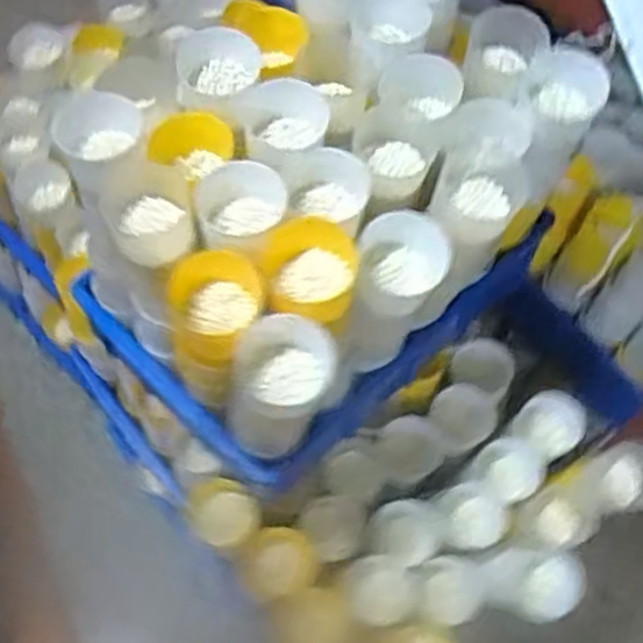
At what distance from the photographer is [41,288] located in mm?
1232

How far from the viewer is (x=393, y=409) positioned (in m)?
0.87

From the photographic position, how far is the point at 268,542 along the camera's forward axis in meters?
0.81

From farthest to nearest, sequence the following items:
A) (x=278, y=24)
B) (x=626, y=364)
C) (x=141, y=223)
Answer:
(x=626, y=364) > (x=278, y=24) > (x=141, y=223)

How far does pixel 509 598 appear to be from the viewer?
79.8 centimetres

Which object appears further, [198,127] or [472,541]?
[472,541]

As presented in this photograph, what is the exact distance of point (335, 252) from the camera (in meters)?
0.60

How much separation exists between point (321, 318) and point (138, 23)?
0.72 m

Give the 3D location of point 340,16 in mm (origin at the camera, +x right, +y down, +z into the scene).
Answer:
(15, -249, 723)

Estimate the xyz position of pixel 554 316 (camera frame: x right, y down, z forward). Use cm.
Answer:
(27.6, -0.4, 103.6)

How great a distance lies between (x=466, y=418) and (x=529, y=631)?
0.65m

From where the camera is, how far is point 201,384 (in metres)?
0.73

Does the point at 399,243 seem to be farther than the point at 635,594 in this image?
No

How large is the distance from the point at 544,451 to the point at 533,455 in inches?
0.48

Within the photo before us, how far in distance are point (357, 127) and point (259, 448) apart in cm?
26.8

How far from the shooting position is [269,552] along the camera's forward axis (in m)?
0.81

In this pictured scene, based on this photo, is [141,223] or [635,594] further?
[635,594]

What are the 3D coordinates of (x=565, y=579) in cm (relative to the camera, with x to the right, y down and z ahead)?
(22.9, 24.2, 79.8)

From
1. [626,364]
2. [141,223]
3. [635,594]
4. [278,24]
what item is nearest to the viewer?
[141,223]

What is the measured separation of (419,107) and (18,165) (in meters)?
0.56

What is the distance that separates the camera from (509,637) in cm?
135.9

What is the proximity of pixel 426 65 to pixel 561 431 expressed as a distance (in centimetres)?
39.2

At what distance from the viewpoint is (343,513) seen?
33.28 inches
